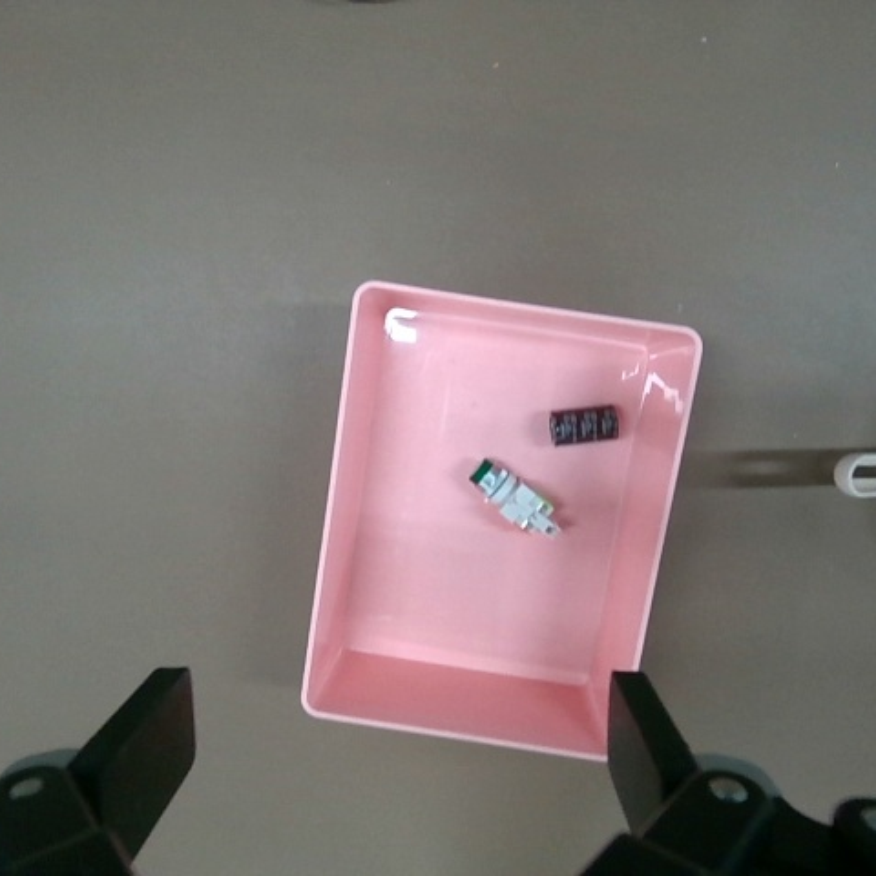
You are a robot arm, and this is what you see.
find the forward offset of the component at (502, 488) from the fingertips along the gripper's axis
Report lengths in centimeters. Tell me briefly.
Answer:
41.4 centimetres or so.
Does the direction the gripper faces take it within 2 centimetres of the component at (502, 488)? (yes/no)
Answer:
No.
